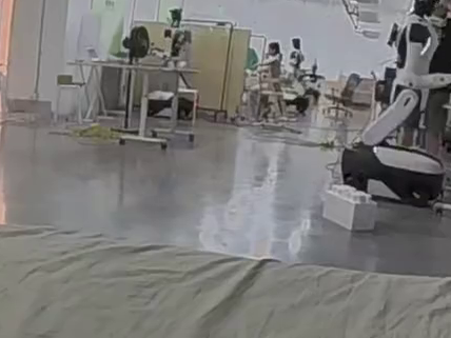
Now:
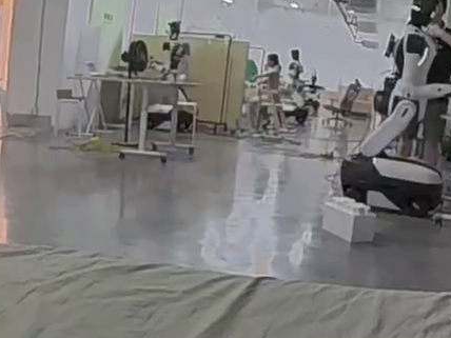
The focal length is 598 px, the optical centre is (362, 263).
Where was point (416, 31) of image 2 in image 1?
[419, 20]
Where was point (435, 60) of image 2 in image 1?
[438, 50]
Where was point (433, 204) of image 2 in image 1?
[434, 194]
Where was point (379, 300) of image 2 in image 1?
[385, 284]
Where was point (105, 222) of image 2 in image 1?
[104, 208]
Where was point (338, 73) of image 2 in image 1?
[339, 62]
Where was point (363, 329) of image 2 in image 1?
[369, 311]
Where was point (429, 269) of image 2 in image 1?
[430, 258]
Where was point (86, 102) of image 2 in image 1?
[87, 88]
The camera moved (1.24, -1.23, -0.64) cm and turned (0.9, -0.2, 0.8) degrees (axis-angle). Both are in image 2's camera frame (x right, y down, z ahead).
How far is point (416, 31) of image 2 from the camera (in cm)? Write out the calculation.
Same point in image 1: (419, 20)
Lens distortion: too large to triangulate
Depth by eye ≈ 388.4 cm
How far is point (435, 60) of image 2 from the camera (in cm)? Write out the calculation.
Same point in image 1: (438, 50)
Lens distortion: too large to triangulate
Depth by eye ≈ 390.2 cm
